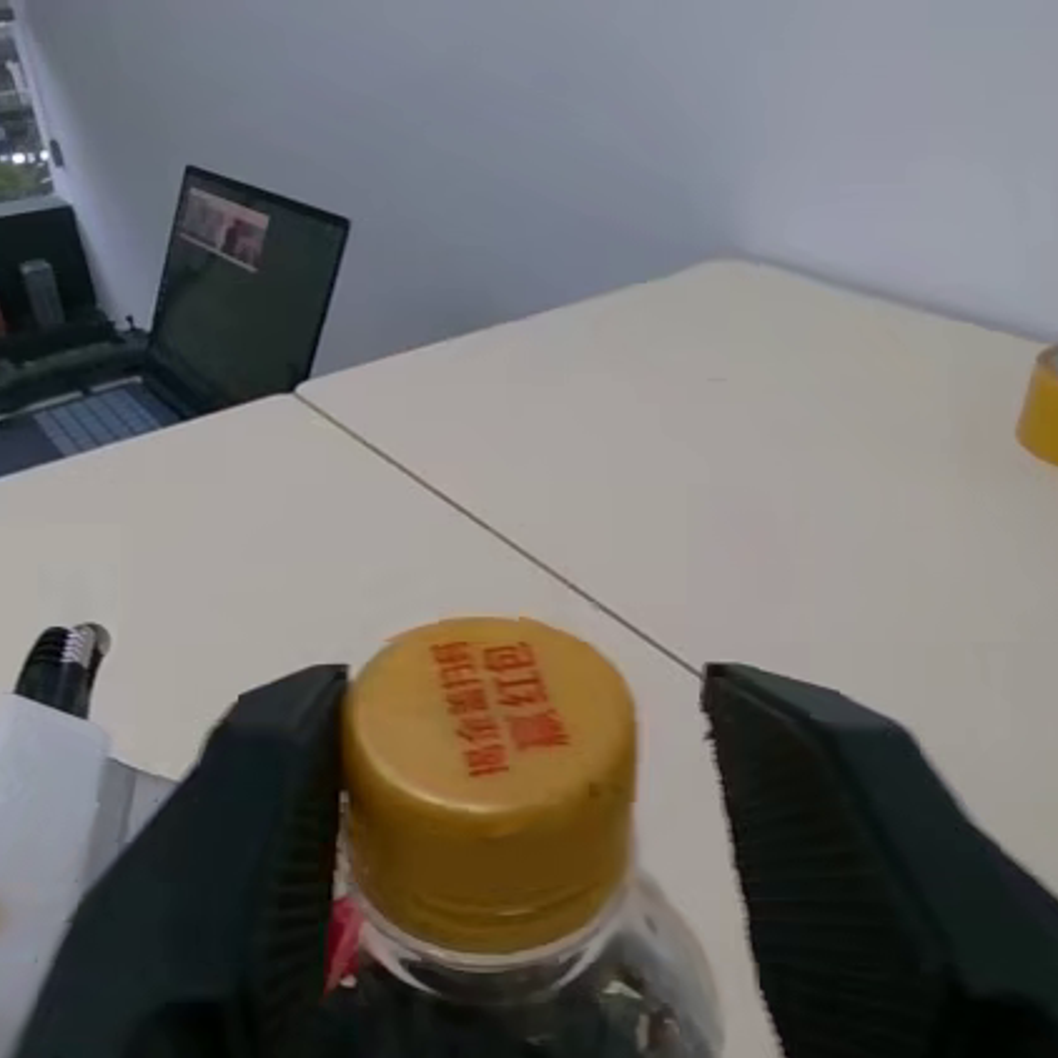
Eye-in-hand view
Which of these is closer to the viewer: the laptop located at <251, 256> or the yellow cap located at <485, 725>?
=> the yellow cap
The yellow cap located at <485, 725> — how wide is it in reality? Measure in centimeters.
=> roughly 2.5 cm
